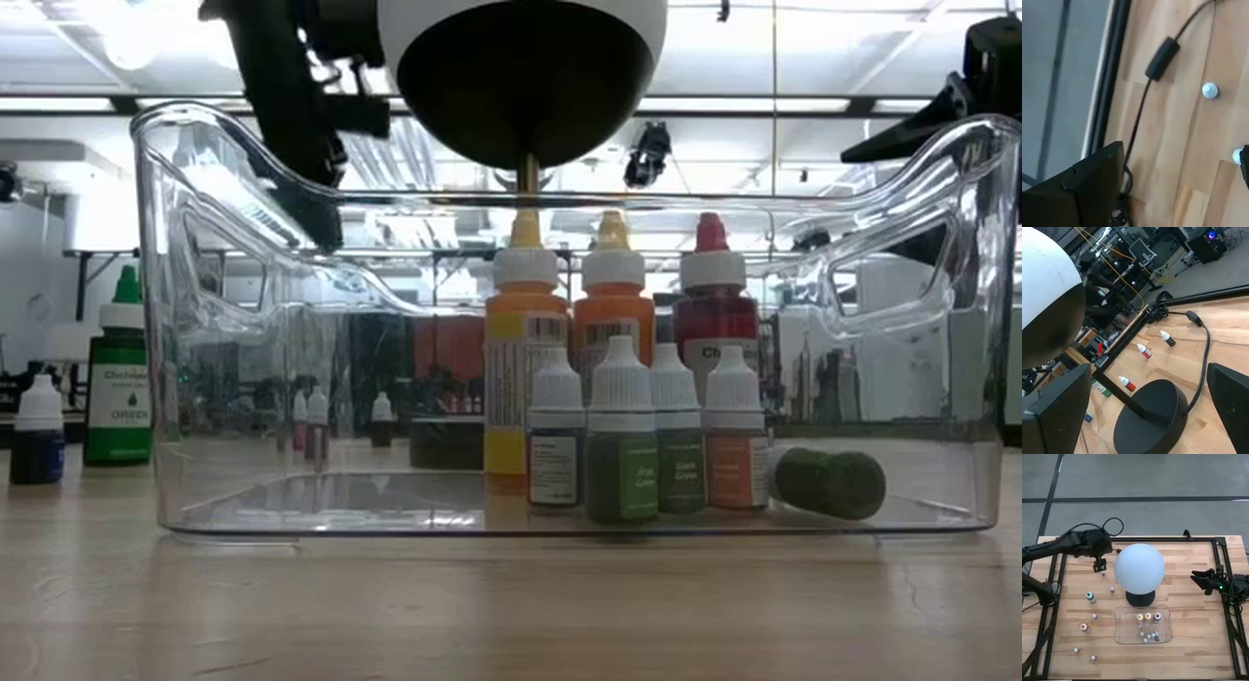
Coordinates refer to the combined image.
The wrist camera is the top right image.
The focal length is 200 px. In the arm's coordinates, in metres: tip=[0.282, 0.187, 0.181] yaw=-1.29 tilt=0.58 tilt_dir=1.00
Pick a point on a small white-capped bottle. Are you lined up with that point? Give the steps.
Small white-capped bottle: pixel (1210, 91)
Spot straight below the gripper: (1225, 139)
Error right in the picture ≈ -0.013 m
Error up in the picture ≈ 0.059 m
Picture right, in the arm's axes = (cos(yaw), sin(yaw)) = (cos(-1.29), sin(-1.29)) = (0.277, -0.961)
Picture up, in the arm's axes = (-sin(yaw), cos(yaw)) = (0.961, 0.277)
Move = error right × picture right + error up × picture up = -0.013 × (0.277, -0.961) + 0.059 × (0.961, 0.277) = (0.053, 0.029) m
Goal = tip + move = (0.282, 0.187) + (0.053, 0.029) = (0.335, 0.216) m
Distance to move = √(0.053² + 0.029²) = 0.060 m
Lined up (within 0.02 m)? 0.060 ≥ 0.02, so no
